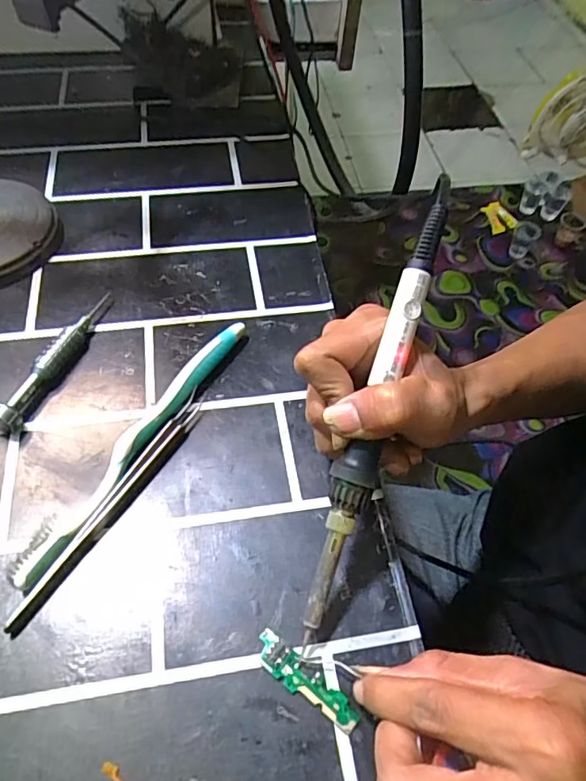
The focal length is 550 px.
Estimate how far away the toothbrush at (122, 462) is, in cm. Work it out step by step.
Edges: (230, 325), (13, 586)
Physical span across the line of sight ≈ 18.8 cm
Span in pixels = √((230 − 13)² + (586 − 325)²) = 339 px
Distance from the camera = focal length × physical span ÷ span in pixels = 550 × 18.8 ÷ 339 = 30.5 cm
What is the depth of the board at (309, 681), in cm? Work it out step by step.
Edges: (262, 647), (359, 720)
Physical span across the line of sight ≈ 5.3 cm
Span in pixels = √((359 − 262)² + (720 − 647)²) = 121 px
Distance from the camera = focal length × physical span ÷ span in pixels = 550 × 5.3 ÷ 121 = 24.1 cm
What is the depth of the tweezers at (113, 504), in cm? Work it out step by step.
Edges: (200, 401), (7, 634)
Physical span across the line of sight ≈ 15.7 cm
Span in pixels = √((200 − 7)² + (634 − 401)²) = 303 px
Distance from the camera = focal length × physical span ÷ span in pixels = 550 × 15.7 ÷ 303 = 28.5 cm
